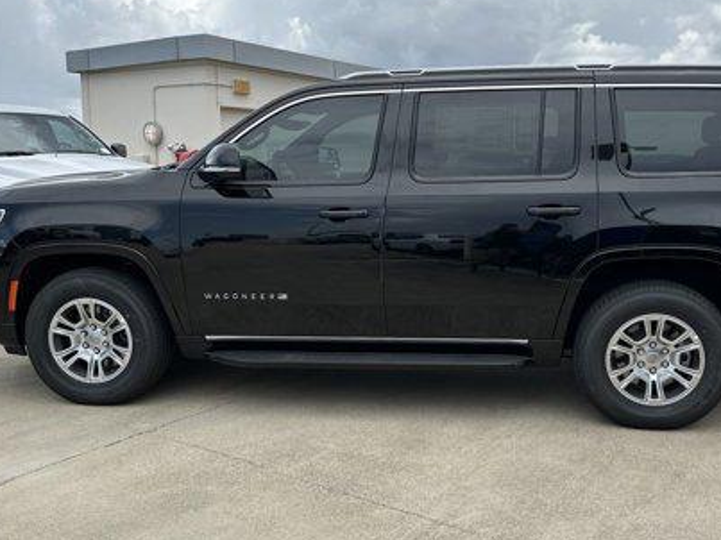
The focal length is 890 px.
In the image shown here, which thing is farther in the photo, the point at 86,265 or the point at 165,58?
the point at 165,58

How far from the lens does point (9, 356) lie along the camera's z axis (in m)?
6.73

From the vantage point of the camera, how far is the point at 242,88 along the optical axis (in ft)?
59.4

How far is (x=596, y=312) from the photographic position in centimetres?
463

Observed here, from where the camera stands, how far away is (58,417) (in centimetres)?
511

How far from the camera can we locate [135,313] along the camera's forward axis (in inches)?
202

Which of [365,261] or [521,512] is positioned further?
[365,261]

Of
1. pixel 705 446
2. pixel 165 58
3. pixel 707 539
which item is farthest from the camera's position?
pixel 165 58

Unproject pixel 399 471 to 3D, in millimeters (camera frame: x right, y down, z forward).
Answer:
(184, 935, 4132)

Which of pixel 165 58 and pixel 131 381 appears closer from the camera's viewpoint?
pixel 131 381

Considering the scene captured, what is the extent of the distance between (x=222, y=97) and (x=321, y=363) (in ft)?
45.3

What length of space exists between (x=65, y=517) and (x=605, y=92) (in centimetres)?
331

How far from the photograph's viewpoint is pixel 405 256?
4.74 meters

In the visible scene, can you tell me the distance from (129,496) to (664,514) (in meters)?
2.26

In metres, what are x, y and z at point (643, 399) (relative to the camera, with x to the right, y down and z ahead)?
(1.49, 0.69, 4.63)

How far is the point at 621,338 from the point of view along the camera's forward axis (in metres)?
4.61

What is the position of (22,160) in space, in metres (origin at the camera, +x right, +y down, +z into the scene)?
(-3.21, -1.04, 8.77)

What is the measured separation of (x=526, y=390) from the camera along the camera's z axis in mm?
5488

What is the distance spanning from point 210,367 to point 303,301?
159 cm

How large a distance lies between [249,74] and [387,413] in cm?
1451

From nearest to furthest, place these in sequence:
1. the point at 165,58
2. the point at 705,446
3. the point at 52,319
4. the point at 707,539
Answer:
the point at 707,539
the point at 705,446
the point at 52,319
the point at 165,58

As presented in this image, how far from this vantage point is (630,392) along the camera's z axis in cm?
468

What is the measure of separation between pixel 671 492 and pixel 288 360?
2.13 meters
